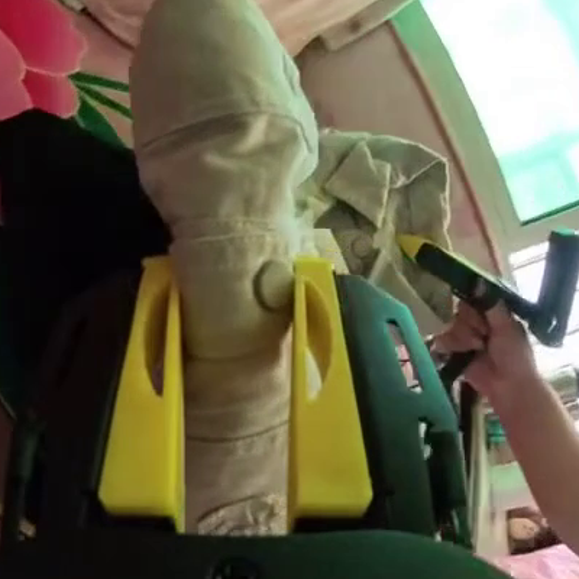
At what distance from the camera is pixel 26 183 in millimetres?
227

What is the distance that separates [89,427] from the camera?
0.069 metres

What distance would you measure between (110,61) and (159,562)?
0.459m

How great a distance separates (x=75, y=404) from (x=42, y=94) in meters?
0.335

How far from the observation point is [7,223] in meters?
0.235

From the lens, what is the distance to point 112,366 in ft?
0.263

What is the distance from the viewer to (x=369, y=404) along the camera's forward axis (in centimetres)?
8.1

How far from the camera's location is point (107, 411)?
0.072 metres

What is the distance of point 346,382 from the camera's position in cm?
8.4

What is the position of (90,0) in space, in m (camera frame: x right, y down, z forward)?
(-0.210, -0.316, 0.340)

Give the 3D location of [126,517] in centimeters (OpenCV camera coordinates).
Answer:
(-2.6, 3.9, 6.0)

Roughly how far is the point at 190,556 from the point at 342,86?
90.1 centimetres

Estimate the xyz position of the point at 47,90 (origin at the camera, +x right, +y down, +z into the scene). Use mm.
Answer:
(-211, -176, 291)

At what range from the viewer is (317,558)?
5.1cm

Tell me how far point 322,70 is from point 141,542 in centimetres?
90.2

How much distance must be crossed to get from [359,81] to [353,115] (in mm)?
74

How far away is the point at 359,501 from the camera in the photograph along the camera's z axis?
6.5cm
